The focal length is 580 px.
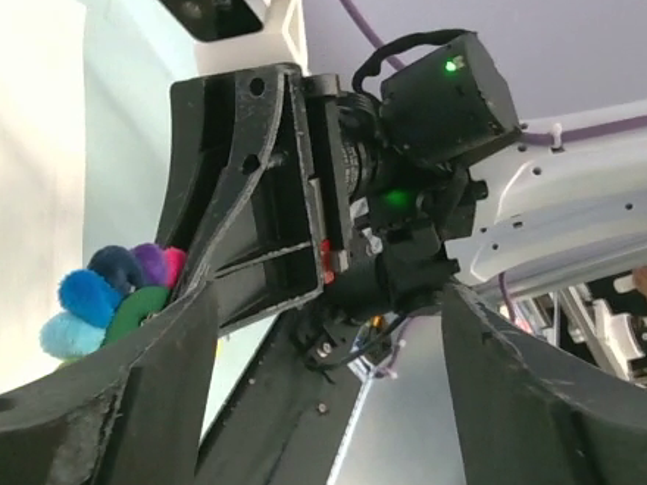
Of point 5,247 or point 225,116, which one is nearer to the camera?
point 225,116

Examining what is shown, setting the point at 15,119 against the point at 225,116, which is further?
the point at 15,119

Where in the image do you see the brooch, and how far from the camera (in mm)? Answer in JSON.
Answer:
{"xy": [111, 296], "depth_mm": 189}

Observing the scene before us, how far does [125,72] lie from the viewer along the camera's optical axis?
0.489m

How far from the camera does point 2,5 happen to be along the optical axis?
1.355ft

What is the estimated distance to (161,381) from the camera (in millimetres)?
103

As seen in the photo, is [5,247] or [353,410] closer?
[5,247]

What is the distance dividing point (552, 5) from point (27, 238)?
2.061 ft

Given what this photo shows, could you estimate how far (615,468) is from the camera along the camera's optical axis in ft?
0.193

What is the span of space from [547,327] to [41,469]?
3.888 feet

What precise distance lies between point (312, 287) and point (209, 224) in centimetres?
5.7

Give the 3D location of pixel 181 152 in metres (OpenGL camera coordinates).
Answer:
(-0.062, 0.040, -0.251)

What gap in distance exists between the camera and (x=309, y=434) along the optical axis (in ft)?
1.690

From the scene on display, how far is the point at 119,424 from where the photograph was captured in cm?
8.4

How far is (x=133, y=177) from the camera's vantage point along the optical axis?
460 mm

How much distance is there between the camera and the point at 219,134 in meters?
0.255

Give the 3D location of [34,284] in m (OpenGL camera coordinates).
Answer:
(-0.184, -0.026, -0.368)

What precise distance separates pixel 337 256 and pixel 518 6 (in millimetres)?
569
